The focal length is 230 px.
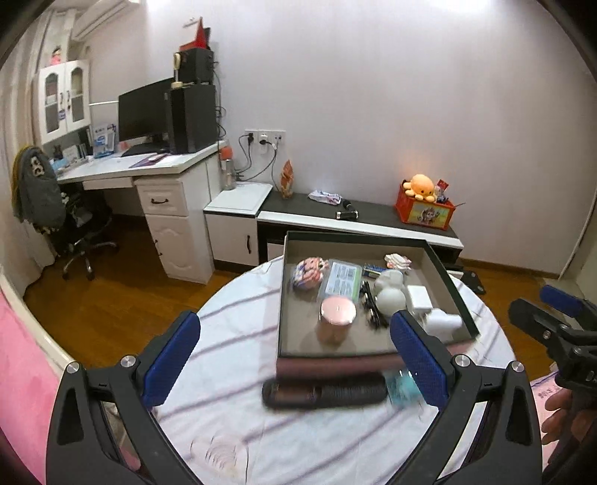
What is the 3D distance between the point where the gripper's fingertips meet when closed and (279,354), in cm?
12.6

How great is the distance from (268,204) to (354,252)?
949 millimetres

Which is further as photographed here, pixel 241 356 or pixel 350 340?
pixel 350 340

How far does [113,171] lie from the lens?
0.932 metres

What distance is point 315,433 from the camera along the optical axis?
0.192 metres

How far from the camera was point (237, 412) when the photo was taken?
0.678 ft

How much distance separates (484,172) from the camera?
112.0cm

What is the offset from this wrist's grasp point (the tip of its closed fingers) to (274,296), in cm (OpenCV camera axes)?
(-3.1, 4.6, 23.0)

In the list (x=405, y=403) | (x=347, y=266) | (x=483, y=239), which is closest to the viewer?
(x=405, y=403)

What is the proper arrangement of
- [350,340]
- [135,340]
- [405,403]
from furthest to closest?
[135,340], [350,340], [405,403]

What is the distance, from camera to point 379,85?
0.990 meters

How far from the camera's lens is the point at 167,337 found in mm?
81

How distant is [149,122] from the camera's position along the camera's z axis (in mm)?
1108

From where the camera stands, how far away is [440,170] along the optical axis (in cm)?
120.4

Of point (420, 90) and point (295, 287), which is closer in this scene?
point (295, 287)

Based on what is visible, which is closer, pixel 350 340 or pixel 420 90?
pixel 350 340

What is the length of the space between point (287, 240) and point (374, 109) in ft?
3.715

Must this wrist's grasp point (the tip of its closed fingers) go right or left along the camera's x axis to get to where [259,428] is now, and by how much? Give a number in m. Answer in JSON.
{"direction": "left", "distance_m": 0.037}

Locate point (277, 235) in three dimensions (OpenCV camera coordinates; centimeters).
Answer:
(-8.8, -5.7, 122.7)

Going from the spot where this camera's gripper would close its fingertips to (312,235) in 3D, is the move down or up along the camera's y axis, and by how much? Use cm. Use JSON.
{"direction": "up", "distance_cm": 5.4}

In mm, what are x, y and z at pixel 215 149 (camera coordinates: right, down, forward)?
(-449, -555, 1190)

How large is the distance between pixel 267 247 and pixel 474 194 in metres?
1.474

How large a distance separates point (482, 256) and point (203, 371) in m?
2.134

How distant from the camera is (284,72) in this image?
3.374 feet

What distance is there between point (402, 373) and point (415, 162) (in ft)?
4.408

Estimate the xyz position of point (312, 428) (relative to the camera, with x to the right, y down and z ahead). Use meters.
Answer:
(0.021, 0.205, 0.197)

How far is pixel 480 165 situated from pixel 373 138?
2.644 feet
